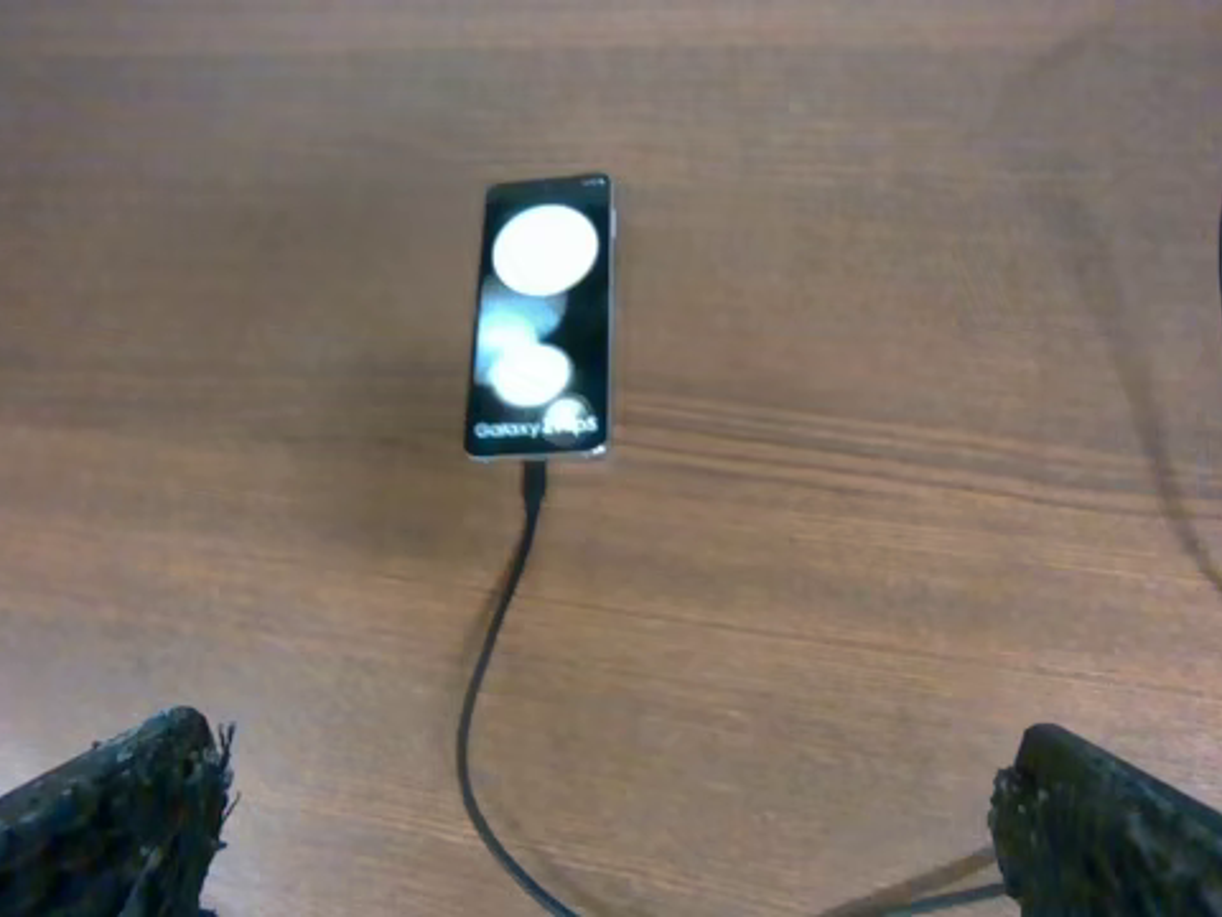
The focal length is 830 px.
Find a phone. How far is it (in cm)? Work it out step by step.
Location: (543, 319)
Opposite edges: (477, 315), (612, 318)
Apparent size = √((612 − 477)² + (318 − 315)²) = 135 px
Real size ≈ 7.1 cm
Depth = focal length × real size ÷ apparent size = 830 × 7.1 ÷ 135 = 43.7 cm
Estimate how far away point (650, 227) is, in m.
0.446
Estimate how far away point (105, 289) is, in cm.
48.7
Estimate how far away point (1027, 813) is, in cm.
9.1
